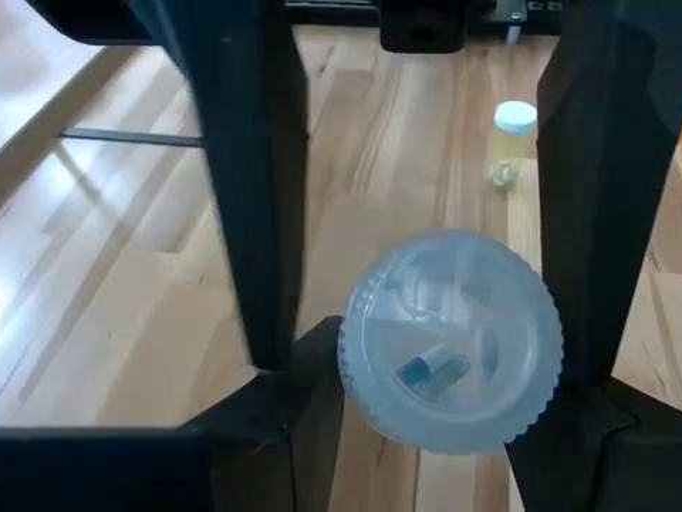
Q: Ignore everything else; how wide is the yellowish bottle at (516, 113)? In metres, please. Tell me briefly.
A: Around 0.024 m across.
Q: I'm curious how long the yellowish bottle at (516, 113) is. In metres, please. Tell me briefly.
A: That's around 0.064 m.
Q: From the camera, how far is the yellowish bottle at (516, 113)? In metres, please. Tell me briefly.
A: It's about 0.302 m away.
